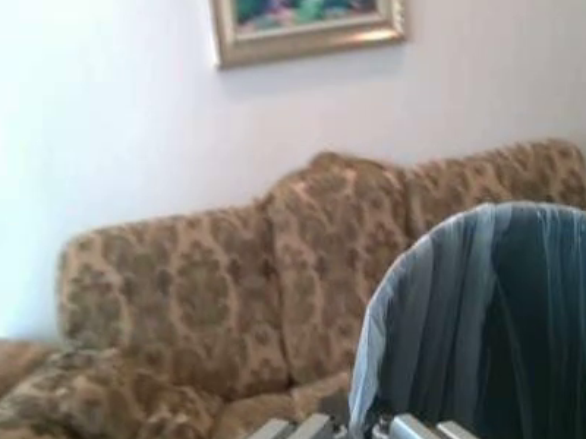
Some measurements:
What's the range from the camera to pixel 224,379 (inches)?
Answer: 65.2 inches
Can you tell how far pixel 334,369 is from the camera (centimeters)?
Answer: 169.2 centimeters
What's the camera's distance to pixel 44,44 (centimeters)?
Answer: 193.2 centimeters
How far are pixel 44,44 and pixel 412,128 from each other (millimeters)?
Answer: 1503 millimeters
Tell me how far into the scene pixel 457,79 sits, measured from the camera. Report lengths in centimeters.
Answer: 210.5 centimeters
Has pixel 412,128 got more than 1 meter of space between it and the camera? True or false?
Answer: true
